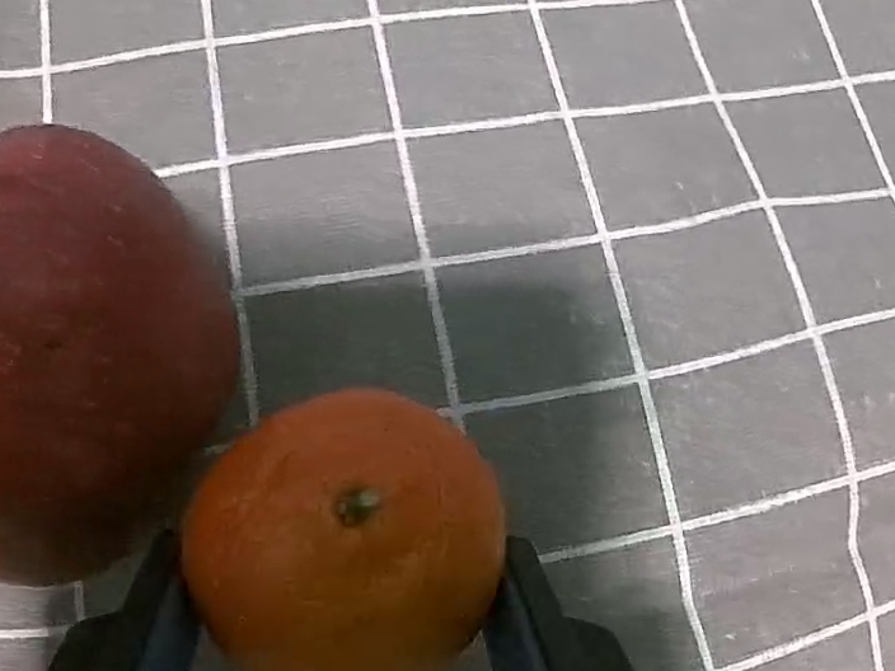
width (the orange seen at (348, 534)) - 4.3 cm.
